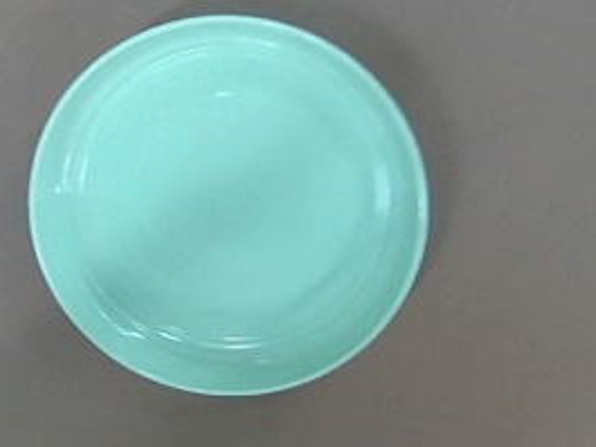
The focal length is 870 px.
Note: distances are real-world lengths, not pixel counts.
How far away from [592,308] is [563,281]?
0.079ft

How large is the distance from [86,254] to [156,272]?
0.037 metres

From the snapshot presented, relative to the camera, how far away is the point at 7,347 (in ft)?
1.589

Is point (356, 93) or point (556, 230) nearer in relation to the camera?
point (356, 93)

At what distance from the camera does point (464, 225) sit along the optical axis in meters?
0.462

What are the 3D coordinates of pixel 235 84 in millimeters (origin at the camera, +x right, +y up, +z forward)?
(-31, 70, 436)

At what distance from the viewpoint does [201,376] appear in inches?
18.23

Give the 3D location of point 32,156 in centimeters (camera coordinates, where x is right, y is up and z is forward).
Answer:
(-13.6, 3.5, 45.1)

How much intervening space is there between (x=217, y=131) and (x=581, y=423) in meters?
0.267

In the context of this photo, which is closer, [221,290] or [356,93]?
[356,93]

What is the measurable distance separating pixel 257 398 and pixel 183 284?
0.081m

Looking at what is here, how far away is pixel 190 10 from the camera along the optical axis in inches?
16.87

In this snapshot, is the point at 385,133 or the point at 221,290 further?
the point at 221,290

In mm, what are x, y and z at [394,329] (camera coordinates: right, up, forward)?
(54, -58, 481)

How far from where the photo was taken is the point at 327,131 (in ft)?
1.455

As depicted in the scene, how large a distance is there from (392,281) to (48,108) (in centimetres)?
19.6

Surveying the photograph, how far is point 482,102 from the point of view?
442mm

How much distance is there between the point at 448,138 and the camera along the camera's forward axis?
0.448m

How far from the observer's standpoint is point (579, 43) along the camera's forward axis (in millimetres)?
433

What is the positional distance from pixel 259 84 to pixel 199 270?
0.105m

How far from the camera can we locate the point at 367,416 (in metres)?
0.497
